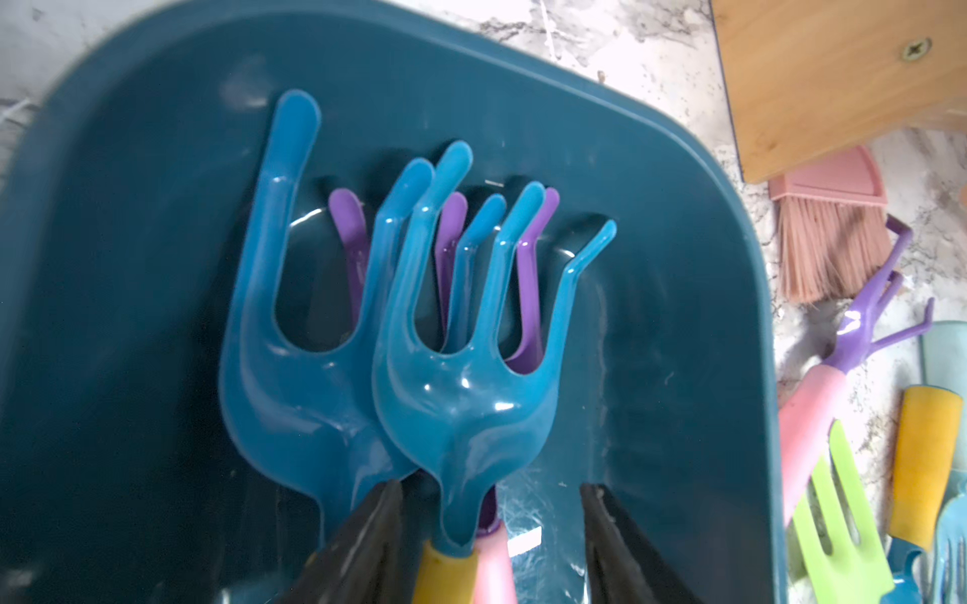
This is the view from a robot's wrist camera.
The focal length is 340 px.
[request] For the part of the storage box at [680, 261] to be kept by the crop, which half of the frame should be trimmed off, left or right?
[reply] left
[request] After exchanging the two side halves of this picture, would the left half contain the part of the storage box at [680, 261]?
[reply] yes
